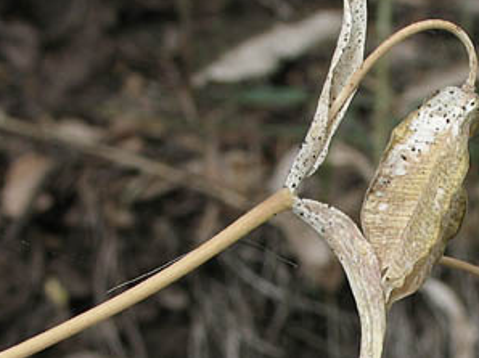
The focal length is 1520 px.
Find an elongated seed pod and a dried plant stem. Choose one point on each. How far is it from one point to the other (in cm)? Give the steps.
Elongated seed pod: at (421, 188), depth ~ 20.9 cm
Dried plant stem: at (10, 353), depth ~ 20.3 cm
Gap across the image ~ 6.0 cm
Depth gap = 20.9 - 20.3 = 0.6 cm
Total distance = sqrt(gap across the image**2 + depth gap**2) = sqrt(6.0**2 + 0.6**2) = 6.0 cm
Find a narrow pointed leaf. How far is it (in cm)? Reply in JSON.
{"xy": [368, 344], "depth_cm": 20.3}
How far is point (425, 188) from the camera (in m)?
0.21
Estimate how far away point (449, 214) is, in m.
0.21
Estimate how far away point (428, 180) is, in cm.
20.9
